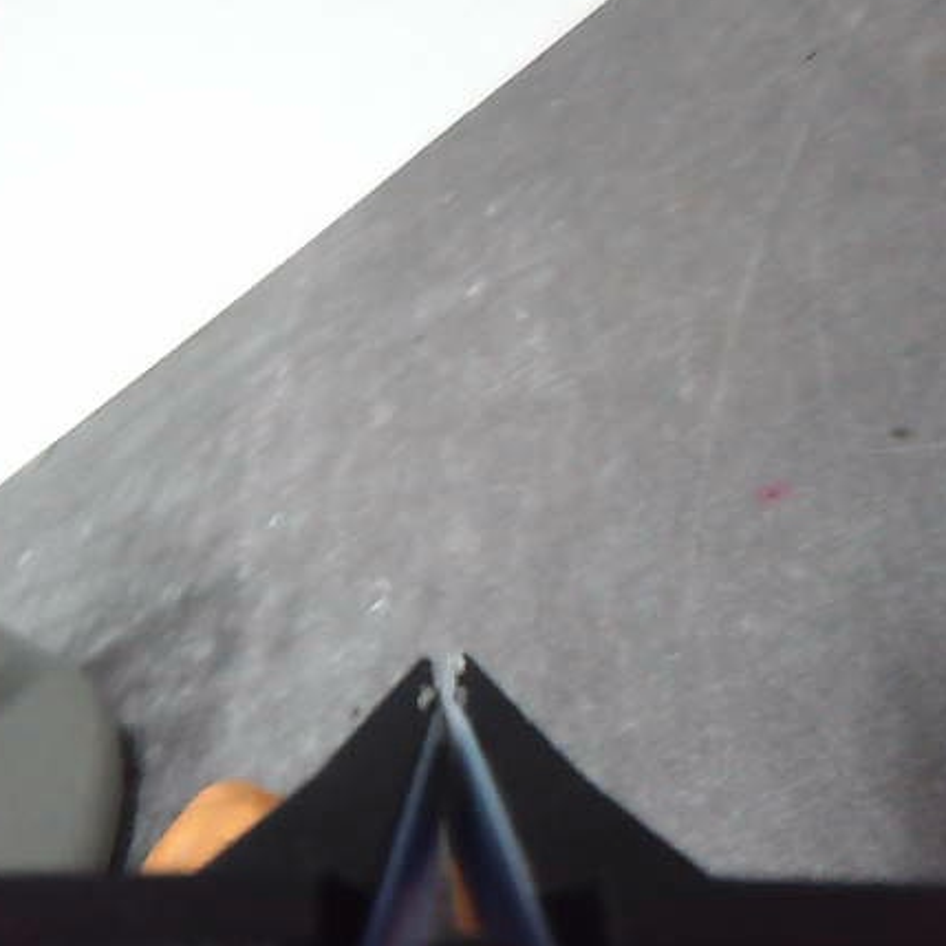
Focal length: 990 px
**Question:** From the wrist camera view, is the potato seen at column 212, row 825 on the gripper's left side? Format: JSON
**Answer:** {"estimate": true}

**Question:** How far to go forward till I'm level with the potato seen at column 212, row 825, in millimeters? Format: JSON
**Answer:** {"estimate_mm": 92}

